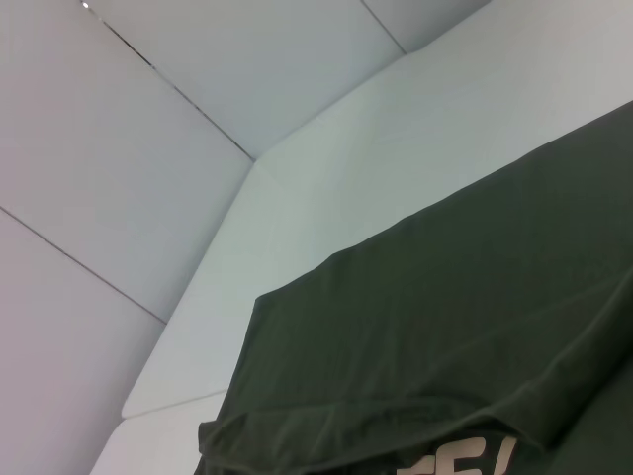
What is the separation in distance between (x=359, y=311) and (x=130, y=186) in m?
0.589

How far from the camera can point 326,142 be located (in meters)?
0.959

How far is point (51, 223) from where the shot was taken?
909mm

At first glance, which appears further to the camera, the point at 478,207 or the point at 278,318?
the point at 278,318

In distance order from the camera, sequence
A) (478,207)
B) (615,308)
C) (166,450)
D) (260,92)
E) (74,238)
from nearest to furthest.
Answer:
1. (615,308)
2. (478,207)
3. (166,450)
4. (74,238)
5. (260,92)

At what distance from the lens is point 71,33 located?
991 millimetres

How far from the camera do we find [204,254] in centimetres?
107.8

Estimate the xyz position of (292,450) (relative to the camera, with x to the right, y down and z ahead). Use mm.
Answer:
(-26, 179, 510)

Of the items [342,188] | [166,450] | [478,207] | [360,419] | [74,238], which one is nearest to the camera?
[360,419]

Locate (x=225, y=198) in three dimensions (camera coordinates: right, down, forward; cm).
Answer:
(-18.6, -7.8, 114.0)

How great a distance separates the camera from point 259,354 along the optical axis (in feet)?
2.180

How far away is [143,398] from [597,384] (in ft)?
2.137

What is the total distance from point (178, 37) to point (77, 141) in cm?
24.2

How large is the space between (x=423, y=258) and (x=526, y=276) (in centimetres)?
12.5

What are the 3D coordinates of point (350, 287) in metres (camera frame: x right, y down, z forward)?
(0.029, 0.049, 0.614)

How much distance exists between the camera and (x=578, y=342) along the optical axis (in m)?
0.364

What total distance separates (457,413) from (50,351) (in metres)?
0.668

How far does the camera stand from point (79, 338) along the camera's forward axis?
89.7 cm

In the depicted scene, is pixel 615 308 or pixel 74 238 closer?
pixel 615 308

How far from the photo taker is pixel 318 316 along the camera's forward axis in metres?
0.623

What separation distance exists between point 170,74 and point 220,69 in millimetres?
98

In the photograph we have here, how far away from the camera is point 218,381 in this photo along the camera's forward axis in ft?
2.292

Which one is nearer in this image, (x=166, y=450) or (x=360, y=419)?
(x=360, y=419)
